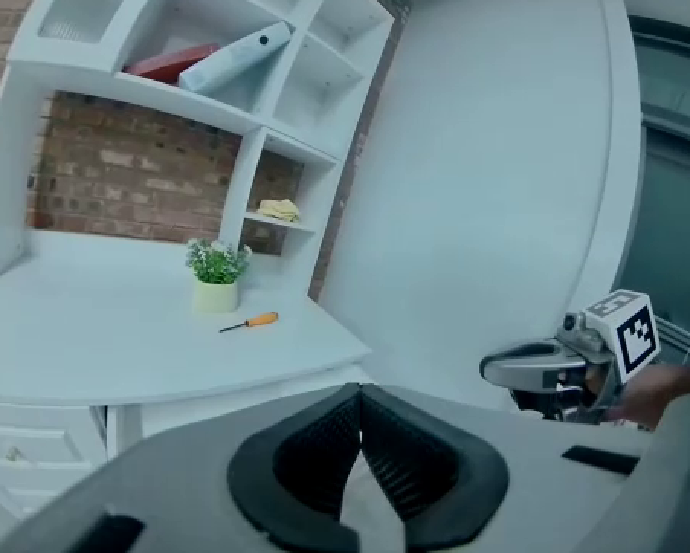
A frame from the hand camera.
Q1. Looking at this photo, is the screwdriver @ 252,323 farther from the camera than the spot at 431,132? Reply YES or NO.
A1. NO

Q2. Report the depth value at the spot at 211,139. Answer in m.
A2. about 0.712 m

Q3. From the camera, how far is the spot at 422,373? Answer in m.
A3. about 0.825 m

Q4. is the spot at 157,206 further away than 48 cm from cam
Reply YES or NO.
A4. YES

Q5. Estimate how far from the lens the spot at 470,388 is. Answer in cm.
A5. about 67.9 cm

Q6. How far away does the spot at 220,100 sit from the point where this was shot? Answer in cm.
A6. about 58.8 cm

